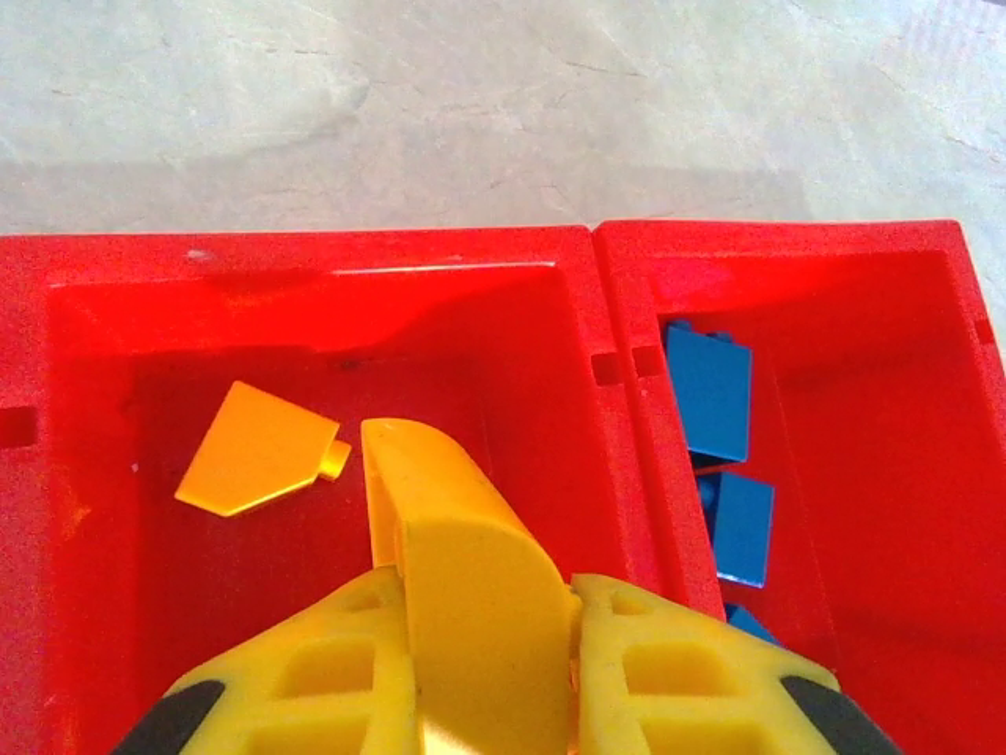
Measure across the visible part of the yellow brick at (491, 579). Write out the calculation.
Real size ≈ 1.7 cm
Edges: (406, 605), (552, 561)
Size in pixels = sqrt((552 - 406)^2 + (605 - 561)^2) = 152 px
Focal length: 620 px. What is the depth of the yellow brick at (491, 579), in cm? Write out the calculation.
Distance = focal length * real size / size in pixels = 620 * 1.7 / 152 = 6.9 cm
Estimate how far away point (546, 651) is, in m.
0.068
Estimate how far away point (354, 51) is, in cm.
22.3
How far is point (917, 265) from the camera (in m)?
0.178
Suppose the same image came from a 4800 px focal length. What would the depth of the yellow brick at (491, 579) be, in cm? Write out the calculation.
Distance = focal length * real size / size in pixels = 4800 * 1.7 / 152 = 53.7 cm
